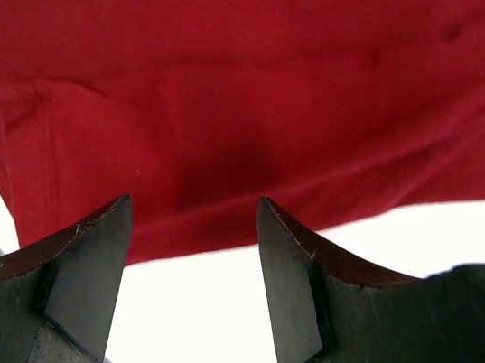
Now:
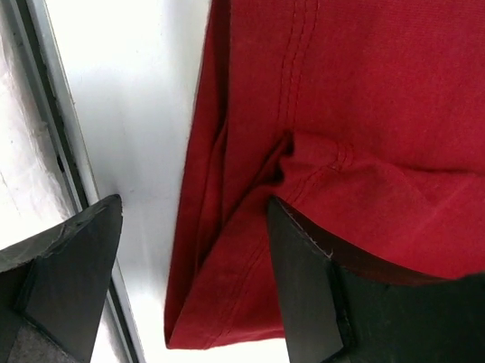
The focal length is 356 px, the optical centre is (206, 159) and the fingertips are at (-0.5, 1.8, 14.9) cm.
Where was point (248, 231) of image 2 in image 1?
[24, 161]
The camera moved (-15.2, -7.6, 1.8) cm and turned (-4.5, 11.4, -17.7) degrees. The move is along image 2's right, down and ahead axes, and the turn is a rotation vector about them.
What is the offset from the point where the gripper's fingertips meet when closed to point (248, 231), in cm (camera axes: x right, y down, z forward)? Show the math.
Same point in image 1: (24, 161)
Lens distortion: small
Corrected for the turn = (24, 161) rotated by (4.5, -11.4, 17.7) degrees = (-64, 56)
Shift in x = -64 − 248 = -312 px
Pixels from centre = -64 − 206 = -270 px
Depth = (focal length × move right − pixels from centre × move ahead) / shift = (356 × (-15.2) − (-270) × 1.8) / (-312) = (-5411.2 − (-486)) / (-312) = -4925.2 / (-312) = 15.8 cm
Right of the camera = (x − centre x) × depth / focal length = (248 − 206) × 15.8 / 356 = 1.9 cm
Down from the camera = (y − centre y) × depth / focal length = (231 − 159) × 15.8 / 356 = 3.2 cm
From the fingertips = (right, down, depth) − fingertips = (1.9, 3.2, 15.8) − (-0.5, 1.8, 14.9) = (2.4, 1.4, 0.9) cm
Between the fingers? maybe
